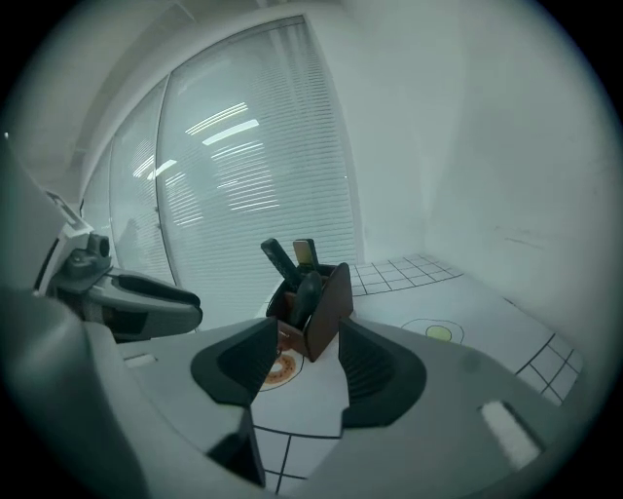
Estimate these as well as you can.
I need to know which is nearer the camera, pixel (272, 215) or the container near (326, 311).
container near (326, 311)
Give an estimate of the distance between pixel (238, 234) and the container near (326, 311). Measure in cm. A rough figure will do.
58
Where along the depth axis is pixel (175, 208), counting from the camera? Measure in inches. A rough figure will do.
26
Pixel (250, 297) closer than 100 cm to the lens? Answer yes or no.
Yes.
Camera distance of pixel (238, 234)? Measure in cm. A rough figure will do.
65
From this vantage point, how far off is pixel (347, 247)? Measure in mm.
616
